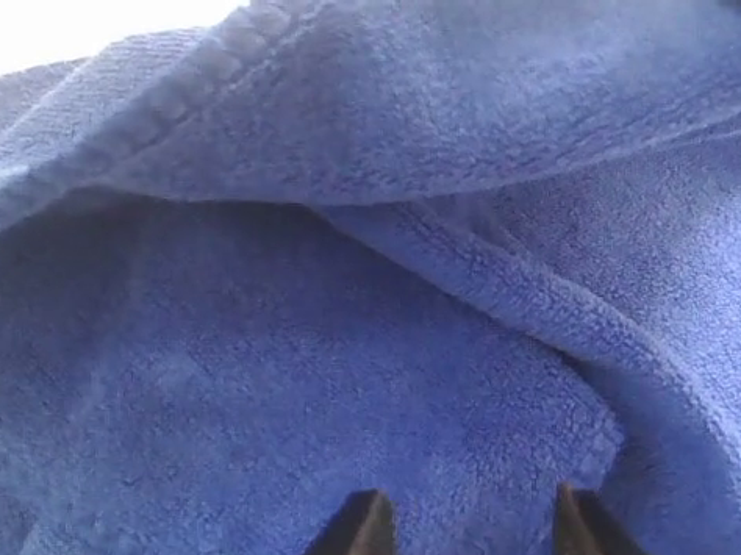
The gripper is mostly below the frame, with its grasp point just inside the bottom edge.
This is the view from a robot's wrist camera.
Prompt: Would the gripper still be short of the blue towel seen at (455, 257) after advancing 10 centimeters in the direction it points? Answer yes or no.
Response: No.

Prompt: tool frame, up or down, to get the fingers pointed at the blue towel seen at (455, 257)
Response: Up.

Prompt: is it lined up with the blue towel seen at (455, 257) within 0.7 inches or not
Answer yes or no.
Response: No.

